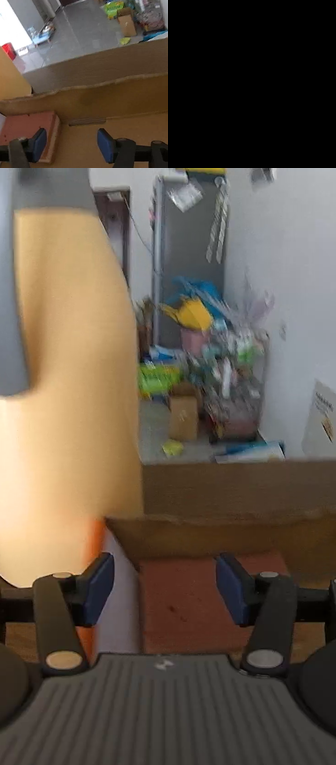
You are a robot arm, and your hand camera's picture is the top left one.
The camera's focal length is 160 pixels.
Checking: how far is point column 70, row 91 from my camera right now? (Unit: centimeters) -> 18.5 centimeters
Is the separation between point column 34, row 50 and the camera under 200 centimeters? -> No
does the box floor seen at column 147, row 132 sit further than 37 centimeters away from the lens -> No
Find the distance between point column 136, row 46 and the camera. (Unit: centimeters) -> 32.0 centimeters
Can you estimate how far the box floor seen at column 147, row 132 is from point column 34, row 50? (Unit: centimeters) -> 269.1 centimeters
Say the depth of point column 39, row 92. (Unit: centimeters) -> 32.6 centimeters
